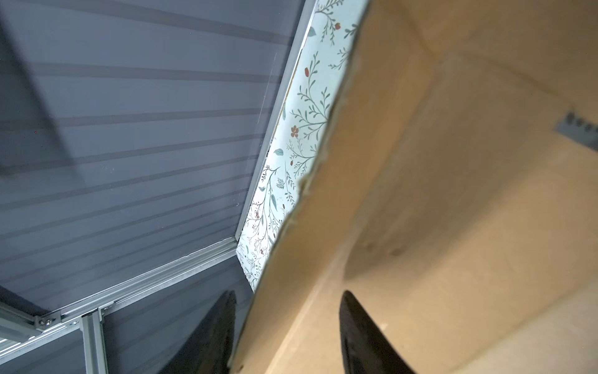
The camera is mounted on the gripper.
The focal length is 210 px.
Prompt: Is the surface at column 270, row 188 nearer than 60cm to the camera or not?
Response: yes

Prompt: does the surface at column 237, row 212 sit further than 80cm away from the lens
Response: no

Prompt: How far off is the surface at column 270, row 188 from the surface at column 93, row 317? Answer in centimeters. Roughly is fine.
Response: 52cm

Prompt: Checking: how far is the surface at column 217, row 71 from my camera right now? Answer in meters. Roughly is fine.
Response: 0.28m

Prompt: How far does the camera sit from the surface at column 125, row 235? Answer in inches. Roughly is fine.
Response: 17in

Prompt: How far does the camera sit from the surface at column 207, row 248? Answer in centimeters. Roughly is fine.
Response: 67cm

